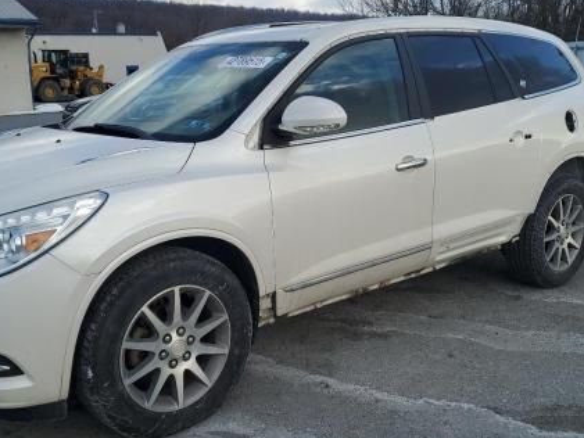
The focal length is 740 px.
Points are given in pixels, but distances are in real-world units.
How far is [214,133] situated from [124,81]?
152 cm

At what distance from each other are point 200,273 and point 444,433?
1.28m

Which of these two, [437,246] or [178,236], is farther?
[437,246]

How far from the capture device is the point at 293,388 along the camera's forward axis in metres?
3.76

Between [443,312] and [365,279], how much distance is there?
104cm

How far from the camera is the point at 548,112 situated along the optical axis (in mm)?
5033

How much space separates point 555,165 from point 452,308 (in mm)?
1185

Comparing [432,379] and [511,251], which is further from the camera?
[511,251]

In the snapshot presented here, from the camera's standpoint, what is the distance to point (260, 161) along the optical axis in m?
3.51

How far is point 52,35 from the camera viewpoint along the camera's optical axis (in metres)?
50.1

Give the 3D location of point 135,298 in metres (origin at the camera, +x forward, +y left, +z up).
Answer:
(3.01, 0.64, -0.33)

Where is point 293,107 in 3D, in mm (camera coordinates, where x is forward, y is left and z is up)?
(3535, -5, 530)

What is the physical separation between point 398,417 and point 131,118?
2.09 meters

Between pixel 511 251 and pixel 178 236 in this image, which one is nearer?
pixel 178 236

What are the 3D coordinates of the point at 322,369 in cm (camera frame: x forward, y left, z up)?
(399, -16, -81)

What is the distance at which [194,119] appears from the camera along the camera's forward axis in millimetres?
3697

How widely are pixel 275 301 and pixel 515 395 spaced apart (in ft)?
4.10

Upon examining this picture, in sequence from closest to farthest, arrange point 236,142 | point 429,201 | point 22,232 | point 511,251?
1. point 22,232
2. point 236,142
3. point 429,201
4. point 511,251

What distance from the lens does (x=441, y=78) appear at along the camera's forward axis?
175 inches

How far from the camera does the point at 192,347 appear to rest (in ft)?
10.7

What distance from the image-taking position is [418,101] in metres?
4.27

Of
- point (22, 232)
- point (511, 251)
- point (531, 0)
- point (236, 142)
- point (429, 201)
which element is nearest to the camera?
point (22, 232)

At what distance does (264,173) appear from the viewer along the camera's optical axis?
11.5 ft
